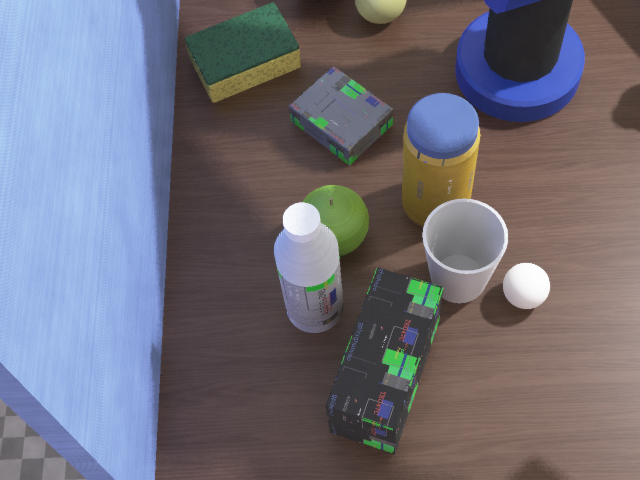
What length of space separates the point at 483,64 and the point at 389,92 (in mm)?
103

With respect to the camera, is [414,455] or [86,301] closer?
[86,301]

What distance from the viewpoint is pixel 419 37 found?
1089 millimetres

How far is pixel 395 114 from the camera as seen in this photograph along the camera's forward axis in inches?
41.10

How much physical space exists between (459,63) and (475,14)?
10.0 cm

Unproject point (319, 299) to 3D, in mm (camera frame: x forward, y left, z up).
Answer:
(870, 0, -52)

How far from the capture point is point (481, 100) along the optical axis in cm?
102.0

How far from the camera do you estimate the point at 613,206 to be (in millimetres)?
979

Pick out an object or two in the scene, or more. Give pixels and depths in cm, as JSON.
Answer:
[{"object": "bottle", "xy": [309, 270], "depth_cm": 82.2}, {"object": "sponge", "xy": [243, 52], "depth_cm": 104.6}]

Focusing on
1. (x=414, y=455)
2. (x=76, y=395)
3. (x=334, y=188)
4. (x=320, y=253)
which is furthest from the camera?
(x=334, y=188)

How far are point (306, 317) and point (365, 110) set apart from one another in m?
0.24

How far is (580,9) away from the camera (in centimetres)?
109.4

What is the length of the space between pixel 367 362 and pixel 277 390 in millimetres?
114

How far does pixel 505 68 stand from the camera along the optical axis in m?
1.00

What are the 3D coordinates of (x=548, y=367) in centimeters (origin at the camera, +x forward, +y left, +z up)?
(90.6, -20.9, -11.6)

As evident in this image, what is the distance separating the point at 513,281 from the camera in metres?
0.91

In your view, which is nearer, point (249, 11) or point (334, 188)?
point (334, 188)

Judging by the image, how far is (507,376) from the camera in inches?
35.60
